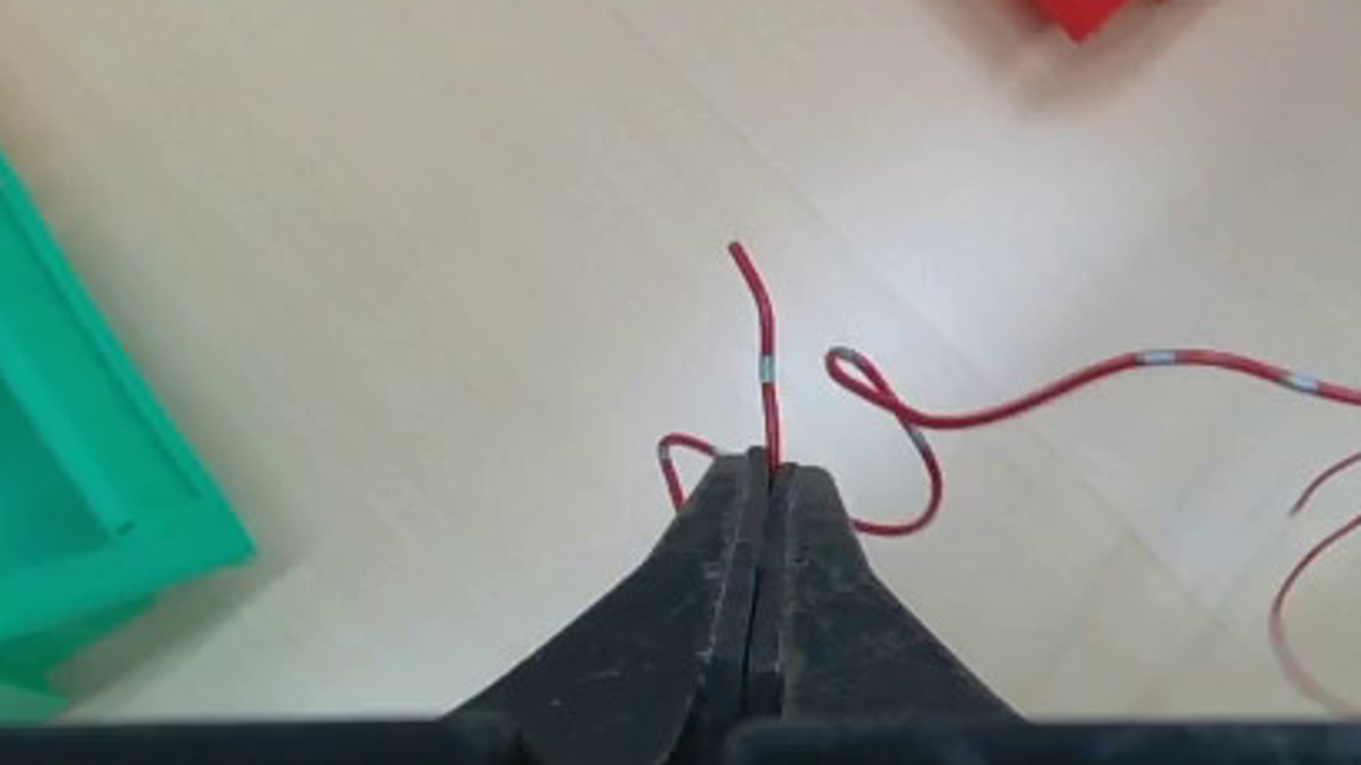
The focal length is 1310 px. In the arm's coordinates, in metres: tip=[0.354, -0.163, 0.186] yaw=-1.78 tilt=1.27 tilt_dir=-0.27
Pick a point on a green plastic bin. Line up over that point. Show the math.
Green plastic bin: pixel (28, 590)
Where the gripper would land: (662, 679)
Gap right in the image ≈ -0.117 m
Gap up in the image ≈ 0.004 m
Image right, in the arm's axes = (cos(yaw), sin(yaw)) = (cos(-1.78), sin(-1.78)) = (-0.208, -0.978)
Image up, in the arm's axes = (-sin(yaw), cos(yaw)) = (0.978, -0.208)
Move = gap right * image right + gap up * image up = -0.117 * (-0.208, -0.978) + 0.004 * (0.978, -0.208) = (0.028, 0.114) m
Target = tip + move = (0.354, -0.163) + (0.028, 0.114) = (0.382, -0.049) m
Distance to move = sqrt(0.028^2 + 0.114^2) = 0.117 m
Lined up already (within 0.02 m)? 0.117 >= 0.02, so no
